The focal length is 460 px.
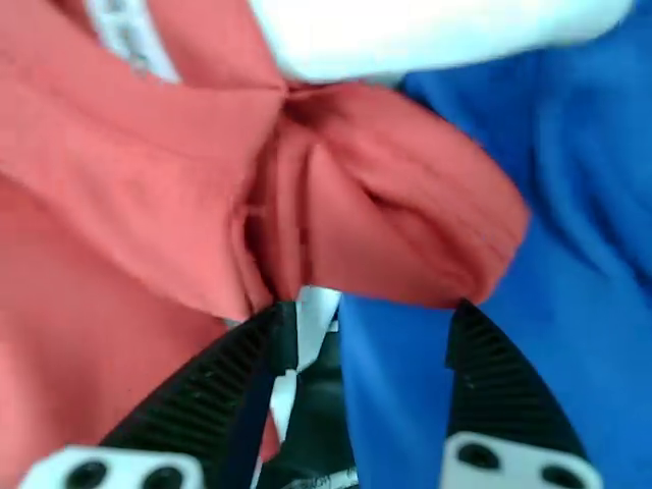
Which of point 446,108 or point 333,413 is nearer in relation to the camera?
point 446,108

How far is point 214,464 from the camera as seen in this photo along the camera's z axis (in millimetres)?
77

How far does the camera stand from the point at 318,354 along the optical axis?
0.534 ft

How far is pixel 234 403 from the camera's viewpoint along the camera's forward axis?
3.57 inches

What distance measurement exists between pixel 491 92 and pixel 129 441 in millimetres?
124

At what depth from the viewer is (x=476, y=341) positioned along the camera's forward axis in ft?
0.345

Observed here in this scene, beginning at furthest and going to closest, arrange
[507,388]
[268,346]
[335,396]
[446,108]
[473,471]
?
[335,396] > [446,108] > [268,346] > [507,388] > [473,471]

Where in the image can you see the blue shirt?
[569, 162]

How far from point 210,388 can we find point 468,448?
0.163 ft

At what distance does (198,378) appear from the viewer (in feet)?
0.316

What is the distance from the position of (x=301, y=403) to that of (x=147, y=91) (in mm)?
119

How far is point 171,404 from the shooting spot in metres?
0.089

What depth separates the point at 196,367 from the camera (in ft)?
0.326

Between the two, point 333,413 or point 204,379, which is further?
point 333,413

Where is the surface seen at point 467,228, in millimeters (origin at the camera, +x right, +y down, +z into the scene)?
(43, -2, 130)

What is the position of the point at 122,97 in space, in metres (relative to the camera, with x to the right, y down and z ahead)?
(-0.053, -0.039, 0.130)

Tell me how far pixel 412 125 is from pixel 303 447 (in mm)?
127

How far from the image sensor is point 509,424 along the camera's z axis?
81mm
